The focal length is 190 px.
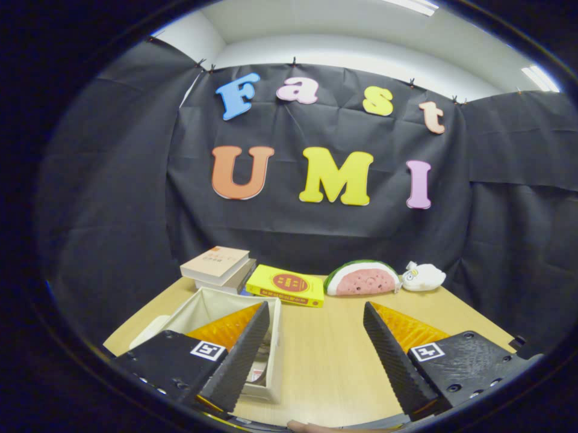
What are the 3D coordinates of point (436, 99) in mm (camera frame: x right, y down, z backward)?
(997, -1009, -822)

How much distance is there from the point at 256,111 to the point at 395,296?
50.12 inches

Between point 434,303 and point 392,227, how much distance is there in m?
0.524

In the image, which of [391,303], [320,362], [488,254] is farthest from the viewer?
[488,254]

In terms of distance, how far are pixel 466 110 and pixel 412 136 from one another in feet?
2.360

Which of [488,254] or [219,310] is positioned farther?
[488,254]

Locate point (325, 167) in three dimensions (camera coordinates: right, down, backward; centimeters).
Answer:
(17.6, -28.4, -93.7)

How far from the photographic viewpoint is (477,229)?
78.7cm

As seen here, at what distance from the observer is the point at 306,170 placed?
3.115ft

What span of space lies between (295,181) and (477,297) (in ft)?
4.648

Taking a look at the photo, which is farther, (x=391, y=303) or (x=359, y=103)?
(x=359, y=103)

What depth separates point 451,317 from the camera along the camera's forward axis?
1.274 feet

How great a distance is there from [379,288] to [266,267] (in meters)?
0.442

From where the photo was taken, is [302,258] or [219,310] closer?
[219,310]

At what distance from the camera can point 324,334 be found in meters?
0.424

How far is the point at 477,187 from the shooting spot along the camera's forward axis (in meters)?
0.788

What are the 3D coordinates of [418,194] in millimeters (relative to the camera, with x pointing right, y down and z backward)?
(708, -146, -894)

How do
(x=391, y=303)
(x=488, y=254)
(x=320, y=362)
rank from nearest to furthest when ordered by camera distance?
(x=320, y=362)
(x=391, y=303)
(x=488, y=254)

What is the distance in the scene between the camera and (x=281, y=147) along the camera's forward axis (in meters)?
0.957

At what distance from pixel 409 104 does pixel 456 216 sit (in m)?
0.897

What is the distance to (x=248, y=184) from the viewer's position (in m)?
0.981

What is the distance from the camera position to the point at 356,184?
0.927 metres

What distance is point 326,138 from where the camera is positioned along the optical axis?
0.926 meters
